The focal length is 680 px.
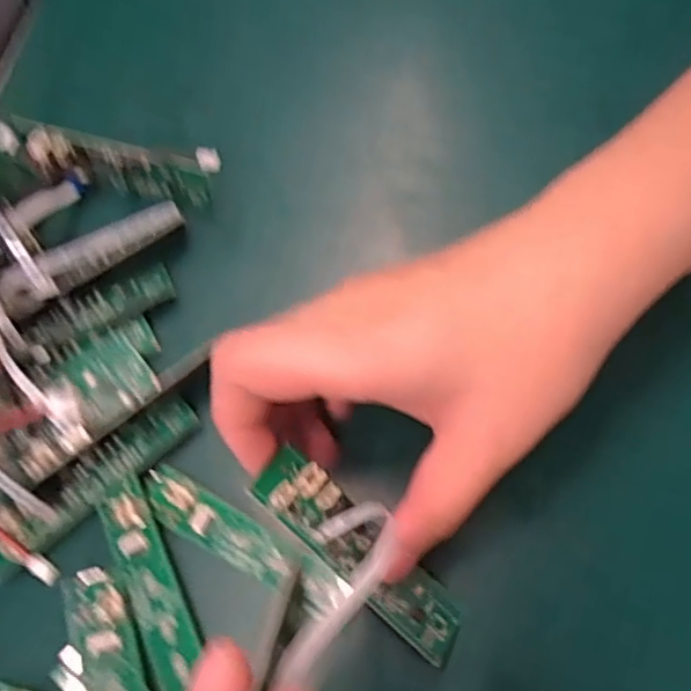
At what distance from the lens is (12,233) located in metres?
0.27

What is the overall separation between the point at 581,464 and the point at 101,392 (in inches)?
7.22

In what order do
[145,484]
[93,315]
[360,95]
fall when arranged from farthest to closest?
[360,95] → [93,315] → [145,484]

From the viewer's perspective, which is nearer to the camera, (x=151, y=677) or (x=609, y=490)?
(x=151, y=677)

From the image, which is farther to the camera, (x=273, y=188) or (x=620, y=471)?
(x=273, y=188)

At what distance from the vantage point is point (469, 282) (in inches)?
7.37

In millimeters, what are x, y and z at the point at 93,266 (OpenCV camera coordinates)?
(-96, -30, 278)

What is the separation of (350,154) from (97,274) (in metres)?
0.11

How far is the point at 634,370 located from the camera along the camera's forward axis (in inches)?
10.30

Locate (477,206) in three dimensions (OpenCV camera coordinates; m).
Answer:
(0.055, -0.057, 0.281)

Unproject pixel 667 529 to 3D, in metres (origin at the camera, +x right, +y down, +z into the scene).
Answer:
(0.121, 0.069, 0.243)

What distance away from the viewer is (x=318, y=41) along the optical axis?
0.33 meters

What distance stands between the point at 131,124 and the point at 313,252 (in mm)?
102

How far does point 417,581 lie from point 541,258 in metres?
0.11

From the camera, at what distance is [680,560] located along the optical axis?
0.24 metres

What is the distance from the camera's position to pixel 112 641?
0.735 ft

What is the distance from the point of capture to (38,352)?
0.867ft

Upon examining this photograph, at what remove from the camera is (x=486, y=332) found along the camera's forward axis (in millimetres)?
177

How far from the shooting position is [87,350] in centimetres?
26.8

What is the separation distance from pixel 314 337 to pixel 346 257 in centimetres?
10.7

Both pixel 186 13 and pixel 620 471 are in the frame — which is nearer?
pixel 620 471

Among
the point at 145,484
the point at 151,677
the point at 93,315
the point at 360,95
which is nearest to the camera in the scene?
the point at 151,677
